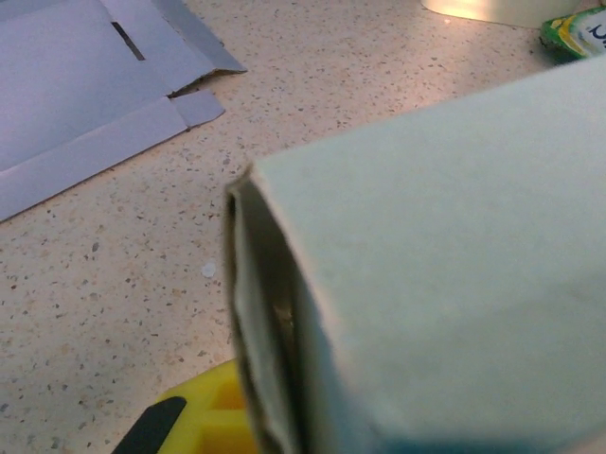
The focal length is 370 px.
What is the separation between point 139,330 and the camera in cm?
16.8

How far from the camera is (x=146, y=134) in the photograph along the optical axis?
22.7 centimetres

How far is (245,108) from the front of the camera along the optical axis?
246 mm

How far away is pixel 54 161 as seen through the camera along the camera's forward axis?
0.214m

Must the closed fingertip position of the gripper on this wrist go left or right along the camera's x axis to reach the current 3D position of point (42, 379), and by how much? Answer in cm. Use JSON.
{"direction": "left", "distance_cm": 11.4}

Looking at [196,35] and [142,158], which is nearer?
[142,158]

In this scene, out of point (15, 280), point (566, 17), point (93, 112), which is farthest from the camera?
point (566, 17)

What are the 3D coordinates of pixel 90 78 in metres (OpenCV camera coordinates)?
(-0.141, -0.099, 0.242)

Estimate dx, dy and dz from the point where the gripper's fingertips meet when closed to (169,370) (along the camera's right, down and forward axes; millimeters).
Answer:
(-59, 28, 65)

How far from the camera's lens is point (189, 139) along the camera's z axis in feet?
0.761

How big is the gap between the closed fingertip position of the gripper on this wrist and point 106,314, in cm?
12.3

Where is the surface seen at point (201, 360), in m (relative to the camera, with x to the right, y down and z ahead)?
(-0.044, 0.058, 0.160)

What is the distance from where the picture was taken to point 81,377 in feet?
0.516

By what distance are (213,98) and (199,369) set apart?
17.3 cm

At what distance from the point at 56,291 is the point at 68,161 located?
81 mm

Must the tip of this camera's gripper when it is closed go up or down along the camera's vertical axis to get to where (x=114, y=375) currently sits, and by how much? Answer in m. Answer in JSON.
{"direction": "down", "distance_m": 0.030}

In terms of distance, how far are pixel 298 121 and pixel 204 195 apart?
0.078 m

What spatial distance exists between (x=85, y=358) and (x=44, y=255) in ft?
0.213

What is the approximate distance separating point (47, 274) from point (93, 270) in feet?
0.076

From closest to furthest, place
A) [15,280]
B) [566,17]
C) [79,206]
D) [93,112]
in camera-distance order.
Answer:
[15,280] → [79,206] → [93,112] → [566,17]

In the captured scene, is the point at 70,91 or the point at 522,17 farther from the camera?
the point at 522,17

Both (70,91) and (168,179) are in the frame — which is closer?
(168,179)

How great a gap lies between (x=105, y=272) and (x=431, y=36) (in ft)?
0.920

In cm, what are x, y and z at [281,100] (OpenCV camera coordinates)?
(-1.4, -8.5, 24.9)

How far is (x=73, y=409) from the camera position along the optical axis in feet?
0.494

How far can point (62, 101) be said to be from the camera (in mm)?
233

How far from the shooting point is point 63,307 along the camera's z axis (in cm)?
17.5
